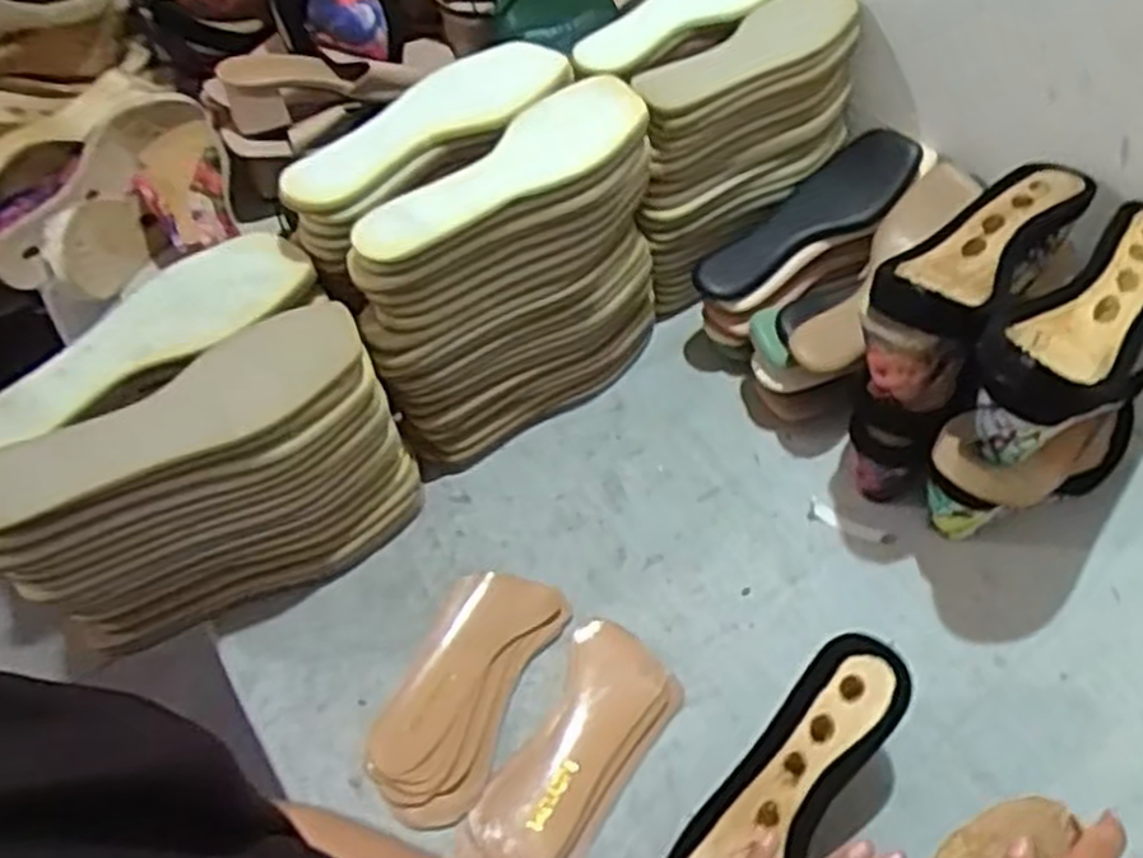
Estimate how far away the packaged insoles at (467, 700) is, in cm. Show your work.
Edges: (526, 577), (401, 823)
True size ~ 19.1 cm
Size in pixels = sqrt((526 - 401)**2 + (823 - 577)**2) = 276 px
Focal length ~ 940 px
Distance from the camera = focal length * true size / size in pixels = 940 * 19.1 / 276 = 65.1 cm
